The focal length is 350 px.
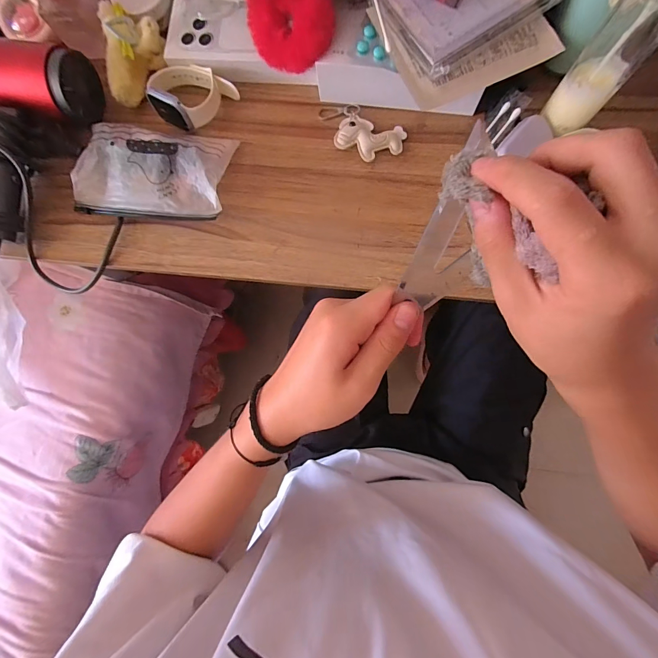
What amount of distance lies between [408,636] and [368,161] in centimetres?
38.6

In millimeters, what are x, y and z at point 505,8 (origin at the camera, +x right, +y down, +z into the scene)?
(151, -274, 299)

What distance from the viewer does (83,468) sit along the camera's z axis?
545mm

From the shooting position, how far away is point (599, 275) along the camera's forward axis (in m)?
0.13

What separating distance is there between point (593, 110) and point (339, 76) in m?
0.24

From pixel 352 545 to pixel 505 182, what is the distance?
11.30 inches

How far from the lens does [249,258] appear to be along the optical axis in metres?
0.37

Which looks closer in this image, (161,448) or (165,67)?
(165,67)

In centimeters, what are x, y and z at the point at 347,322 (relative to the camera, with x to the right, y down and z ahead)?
(1.1, -0.4, 20.7)

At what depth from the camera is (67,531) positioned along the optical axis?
548mm

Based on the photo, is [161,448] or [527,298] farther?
[161,448]

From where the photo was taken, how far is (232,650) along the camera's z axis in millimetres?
198

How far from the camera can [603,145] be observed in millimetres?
138

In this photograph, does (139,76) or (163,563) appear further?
(139,76)

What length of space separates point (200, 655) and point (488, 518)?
0.25 m

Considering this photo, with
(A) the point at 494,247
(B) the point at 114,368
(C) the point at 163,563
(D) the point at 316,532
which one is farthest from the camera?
(B) the point at 114,368

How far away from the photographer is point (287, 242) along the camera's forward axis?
1.204 ft

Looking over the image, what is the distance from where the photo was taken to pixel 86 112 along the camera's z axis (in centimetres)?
38.4

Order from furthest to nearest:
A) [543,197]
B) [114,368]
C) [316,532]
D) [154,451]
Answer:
[154,451] > [114,368] > [316,532] > [543,197]

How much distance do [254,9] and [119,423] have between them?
587 mm

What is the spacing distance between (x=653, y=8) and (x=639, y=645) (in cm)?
40.2

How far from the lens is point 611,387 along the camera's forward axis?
0.18 m

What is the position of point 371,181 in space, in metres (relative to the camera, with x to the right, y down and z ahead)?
(0.044, -0.153, 0.363)
